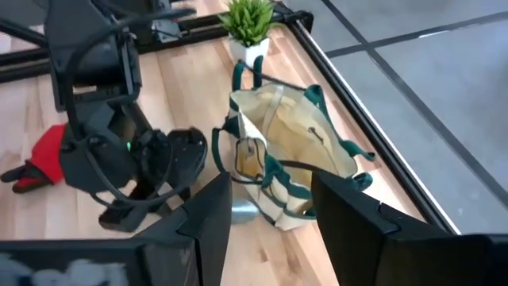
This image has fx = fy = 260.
The Euclidean distance from the gripper fingertips to the bag at (290, 145) is 0.333 metres.
